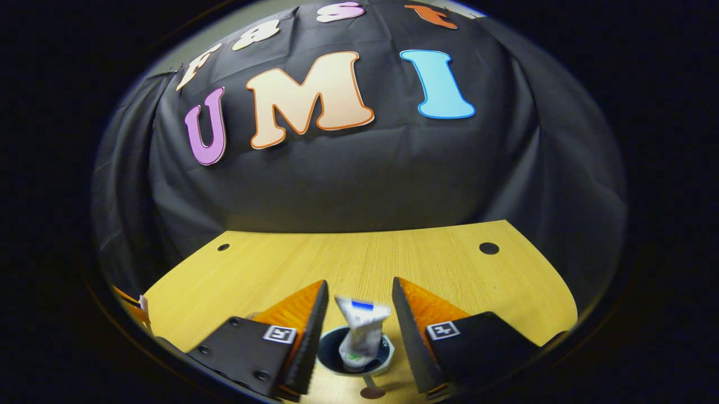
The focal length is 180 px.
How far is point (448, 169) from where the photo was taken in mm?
464

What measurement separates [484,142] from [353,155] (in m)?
0.404

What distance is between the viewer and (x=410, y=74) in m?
0.380

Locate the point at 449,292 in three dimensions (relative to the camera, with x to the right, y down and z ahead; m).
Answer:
(0.165, 0.180, 0.268)

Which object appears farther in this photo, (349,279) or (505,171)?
(505,171)

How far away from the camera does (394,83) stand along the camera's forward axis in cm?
39.7

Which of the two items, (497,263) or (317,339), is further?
(497,263)

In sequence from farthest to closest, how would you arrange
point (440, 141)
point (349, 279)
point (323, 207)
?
point (323, 207), point (440, 141), point (349, 279)

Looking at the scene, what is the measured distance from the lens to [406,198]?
509mm

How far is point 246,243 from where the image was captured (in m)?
0.540

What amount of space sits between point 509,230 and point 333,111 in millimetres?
642

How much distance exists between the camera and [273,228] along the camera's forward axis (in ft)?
1.924

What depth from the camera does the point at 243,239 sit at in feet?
1.889

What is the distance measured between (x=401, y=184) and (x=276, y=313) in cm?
46.6

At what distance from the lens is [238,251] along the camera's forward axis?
1.601ft

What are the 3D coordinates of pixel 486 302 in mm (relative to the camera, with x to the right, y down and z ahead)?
(223, 191, 215)

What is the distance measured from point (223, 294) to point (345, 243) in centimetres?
38.0

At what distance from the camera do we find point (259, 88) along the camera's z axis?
0.374 meters

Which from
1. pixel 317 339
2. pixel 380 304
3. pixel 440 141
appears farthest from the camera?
pixel 440 141

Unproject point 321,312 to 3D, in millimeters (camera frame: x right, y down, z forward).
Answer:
(-26, 80, 99)

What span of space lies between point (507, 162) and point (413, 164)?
35.0 cm

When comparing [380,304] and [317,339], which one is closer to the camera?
[317,339]

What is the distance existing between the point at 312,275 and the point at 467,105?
673 mm
